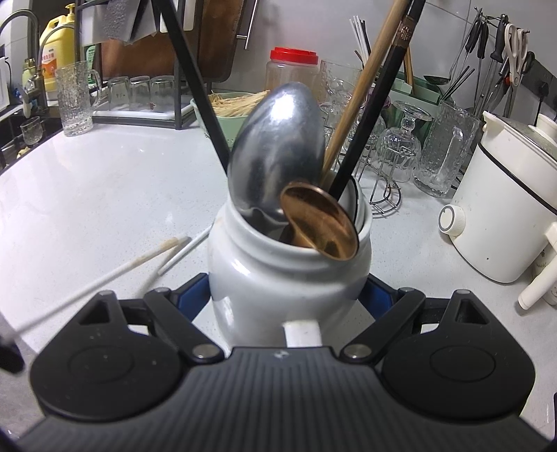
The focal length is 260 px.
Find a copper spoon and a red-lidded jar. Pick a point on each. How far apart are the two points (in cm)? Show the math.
Copper spoon: pixel (320, 226), depth ≈ 8.1 cm
Red-lidded jar: pixel (292, 70), depth ≈ 40.9 cm
Gap across the image ≈ 26.1 cm
Depth gap = 40.9 − 8.1 = 32.8 cm
Distance = √(gap across the image² + depth gap²) = √(26.1² + 32.8²) = 41.9 cm
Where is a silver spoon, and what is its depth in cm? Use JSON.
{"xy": [278, 152], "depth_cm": 7.9}
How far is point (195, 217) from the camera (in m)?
0.27
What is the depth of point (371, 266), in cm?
25.0
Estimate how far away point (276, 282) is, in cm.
8.7
